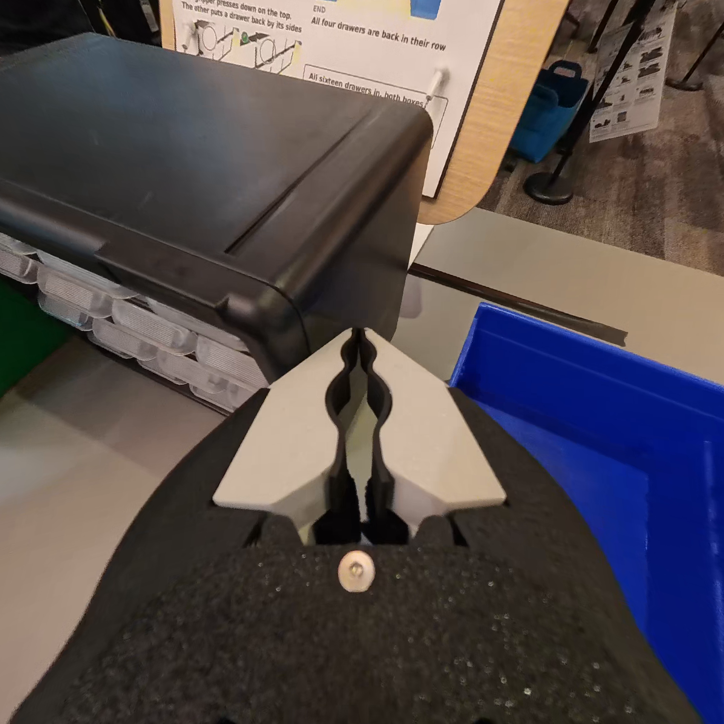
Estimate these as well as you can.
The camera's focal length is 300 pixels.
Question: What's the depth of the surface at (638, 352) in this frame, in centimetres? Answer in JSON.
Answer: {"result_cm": 34.1}

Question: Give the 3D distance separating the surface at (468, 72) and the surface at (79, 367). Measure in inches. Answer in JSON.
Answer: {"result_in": 17.5}

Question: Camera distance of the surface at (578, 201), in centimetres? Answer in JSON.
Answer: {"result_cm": 154.7}

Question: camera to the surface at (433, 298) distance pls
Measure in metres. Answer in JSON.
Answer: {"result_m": 0.377}

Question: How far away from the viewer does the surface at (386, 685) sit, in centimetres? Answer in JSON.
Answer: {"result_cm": 3.9}

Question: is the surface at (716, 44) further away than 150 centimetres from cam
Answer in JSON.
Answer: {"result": true}

